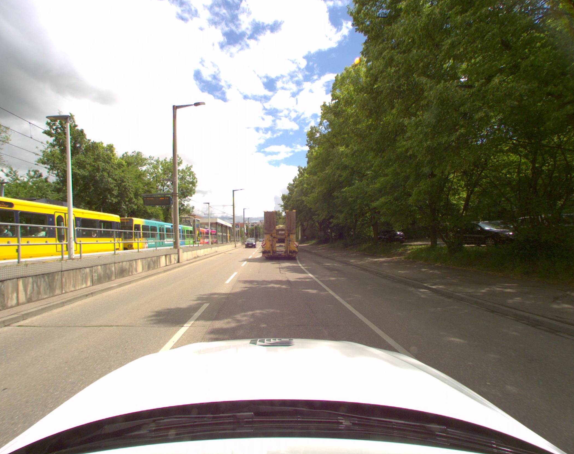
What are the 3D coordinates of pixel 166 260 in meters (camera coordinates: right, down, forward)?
(-6.41, 1.73, 13.65)

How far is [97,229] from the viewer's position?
26.9ft

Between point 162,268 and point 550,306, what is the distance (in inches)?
511

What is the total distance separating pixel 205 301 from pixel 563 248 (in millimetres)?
11648

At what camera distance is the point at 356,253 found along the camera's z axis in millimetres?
21389

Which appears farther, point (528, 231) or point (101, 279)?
point (528, 231)

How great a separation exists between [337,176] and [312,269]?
8.68 meters

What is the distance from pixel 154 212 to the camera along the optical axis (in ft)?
116

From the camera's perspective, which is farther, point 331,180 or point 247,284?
point 331,180

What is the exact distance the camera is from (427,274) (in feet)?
32.9

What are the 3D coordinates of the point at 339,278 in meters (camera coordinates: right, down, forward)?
(1.92, 1.92, 10.11)

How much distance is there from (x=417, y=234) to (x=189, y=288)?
29.0m

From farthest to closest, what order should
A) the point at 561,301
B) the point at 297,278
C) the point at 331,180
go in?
1. the point at 331,180
2. the point at 297,278
3. the point at 561,301

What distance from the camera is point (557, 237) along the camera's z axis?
373 inches

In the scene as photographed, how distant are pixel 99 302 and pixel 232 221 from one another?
3860 centimetres

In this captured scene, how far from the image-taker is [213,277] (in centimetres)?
1022

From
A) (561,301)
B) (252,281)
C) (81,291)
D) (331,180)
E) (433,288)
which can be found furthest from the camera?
(331,180)

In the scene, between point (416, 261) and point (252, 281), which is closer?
point (252, 281)

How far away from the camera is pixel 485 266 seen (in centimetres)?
1058

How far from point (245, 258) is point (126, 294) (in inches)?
515

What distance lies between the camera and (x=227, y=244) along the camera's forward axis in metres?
34.6

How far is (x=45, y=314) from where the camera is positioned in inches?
196

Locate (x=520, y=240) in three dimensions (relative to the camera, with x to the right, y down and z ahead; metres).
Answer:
(7.89, 0.47, 9.68)
